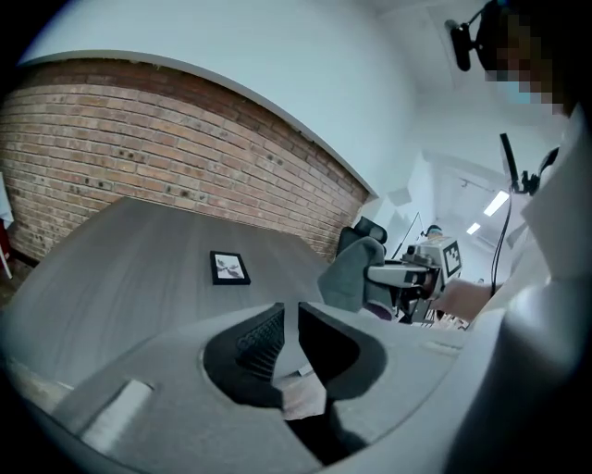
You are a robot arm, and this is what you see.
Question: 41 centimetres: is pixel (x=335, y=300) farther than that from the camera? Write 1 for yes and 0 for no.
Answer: 0

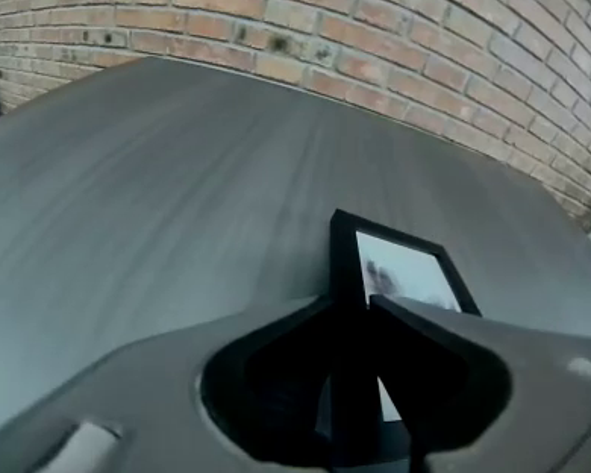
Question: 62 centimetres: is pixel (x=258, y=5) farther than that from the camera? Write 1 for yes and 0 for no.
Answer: 0

